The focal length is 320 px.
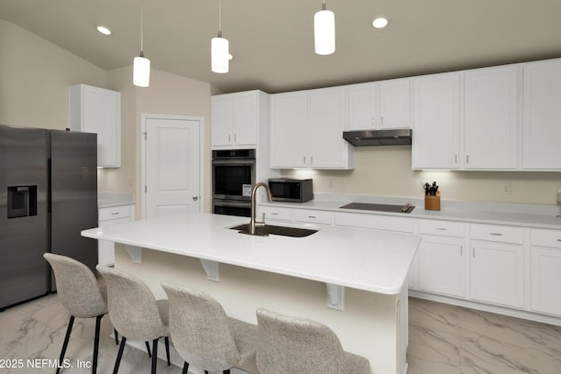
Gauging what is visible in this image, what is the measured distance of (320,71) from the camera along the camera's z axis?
3789 millimetres

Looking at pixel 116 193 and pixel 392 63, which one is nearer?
pixel 392 63

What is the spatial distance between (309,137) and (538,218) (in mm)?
2498

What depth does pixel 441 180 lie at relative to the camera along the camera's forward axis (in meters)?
3.61

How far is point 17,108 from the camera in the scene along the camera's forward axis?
151 inches

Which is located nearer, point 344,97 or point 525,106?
point 525,106

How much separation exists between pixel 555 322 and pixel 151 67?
206 inches

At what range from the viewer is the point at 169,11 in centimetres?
312

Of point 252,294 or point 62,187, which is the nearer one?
point 252,294

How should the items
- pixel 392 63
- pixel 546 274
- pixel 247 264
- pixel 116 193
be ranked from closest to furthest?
pixel 247 264
pixel 546 274
pixel 392 63
pixel 116 193

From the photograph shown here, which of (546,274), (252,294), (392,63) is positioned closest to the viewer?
(252,294)

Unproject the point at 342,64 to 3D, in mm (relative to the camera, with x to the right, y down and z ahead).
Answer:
(701, -1384, 3576)

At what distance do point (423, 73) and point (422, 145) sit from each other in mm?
841

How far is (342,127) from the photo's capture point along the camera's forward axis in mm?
3832

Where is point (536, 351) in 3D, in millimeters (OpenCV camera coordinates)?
(1942, 1247, 2392)

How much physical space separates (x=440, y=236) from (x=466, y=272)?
0.40 meters

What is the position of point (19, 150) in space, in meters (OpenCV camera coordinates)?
(-2.56, -0.36, 3.14)

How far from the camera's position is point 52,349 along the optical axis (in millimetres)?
2425

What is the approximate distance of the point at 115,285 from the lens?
1.65 metres

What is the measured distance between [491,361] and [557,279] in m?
1.03

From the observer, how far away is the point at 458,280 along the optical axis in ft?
10.0

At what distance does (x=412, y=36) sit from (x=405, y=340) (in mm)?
2580

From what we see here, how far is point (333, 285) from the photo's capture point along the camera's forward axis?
1564 millimetres
